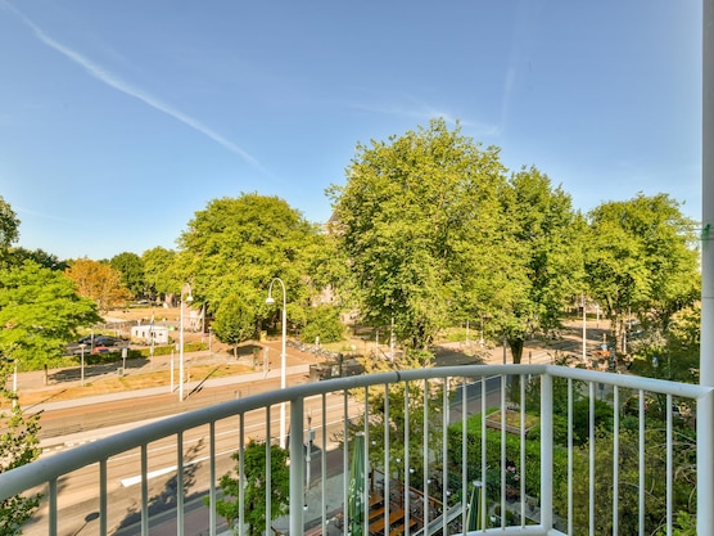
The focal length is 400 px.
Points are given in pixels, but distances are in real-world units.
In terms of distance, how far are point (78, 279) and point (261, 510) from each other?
30.8 meters

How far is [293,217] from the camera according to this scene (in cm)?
2378

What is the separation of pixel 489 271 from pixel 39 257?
1876 inches

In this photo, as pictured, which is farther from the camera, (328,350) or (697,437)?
(328,350)

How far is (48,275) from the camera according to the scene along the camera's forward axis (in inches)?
562

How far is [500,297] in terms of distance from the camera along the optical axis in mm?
11545

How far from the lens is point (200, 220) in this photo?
22.7 metres

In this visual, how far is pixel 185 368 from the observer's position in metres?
18.7

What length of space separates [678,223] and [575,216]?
18.0 ft

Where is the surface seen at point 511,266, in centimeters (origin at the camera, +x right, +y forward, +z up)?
(467, 1219, 4)

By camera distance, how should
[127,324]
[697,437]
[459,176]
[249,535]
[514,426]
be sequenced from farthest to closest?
[127,324] → [459,176] → [514,426] → [249,535] → [697,437]

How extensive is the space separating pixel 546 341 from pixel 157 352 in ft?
62.6

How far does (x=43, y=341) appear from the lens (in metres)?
13.2

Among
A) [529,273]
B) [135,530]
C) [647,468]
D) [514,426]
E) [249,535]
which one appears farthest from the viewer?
[529,273]

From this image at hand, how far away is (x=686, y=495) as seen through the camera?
3.15 metres

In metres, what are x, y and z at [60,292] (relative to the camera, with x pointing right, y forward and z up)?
(-10.48, 14.12, -0.86)

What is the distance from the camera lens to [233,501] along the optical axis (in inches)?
213

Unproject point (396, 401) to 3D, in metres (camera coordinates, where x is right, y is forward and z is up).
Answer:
(0.65, 6.65, -2.20)

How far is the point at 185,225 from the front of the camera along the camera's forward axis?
77.7ft

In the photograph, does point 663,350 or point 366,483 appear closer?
point 366,483

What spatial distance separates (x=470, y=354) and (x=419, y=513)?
1543 cm

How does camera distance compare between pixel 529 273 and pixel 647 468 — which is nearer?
pixel 647 468

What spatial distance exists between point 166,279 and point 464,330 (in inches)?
1003
